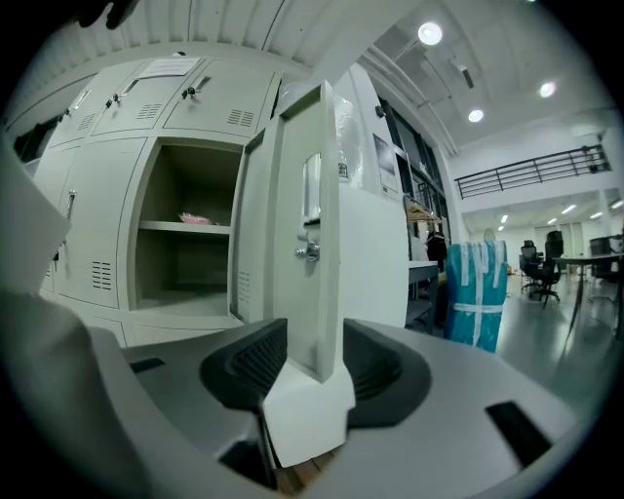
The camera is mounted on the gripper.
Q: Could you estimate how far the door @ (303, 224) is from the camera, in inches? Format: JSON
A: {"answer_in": 6.9}
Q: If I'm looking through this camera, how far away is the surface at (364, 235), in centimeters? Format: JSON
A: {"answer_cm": 39.0}
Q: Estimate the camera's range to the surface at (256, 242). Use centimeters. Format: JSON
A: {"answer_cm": 22.8}
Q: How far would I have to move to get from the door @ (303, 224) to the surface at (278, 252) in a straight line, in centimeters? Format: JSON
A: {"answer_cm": 5.9}
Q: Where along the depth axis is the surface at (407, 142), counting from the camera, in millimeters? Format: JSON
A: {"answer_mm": 2633}
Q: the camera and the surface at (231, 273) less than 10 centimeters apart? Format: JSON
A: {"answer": false}
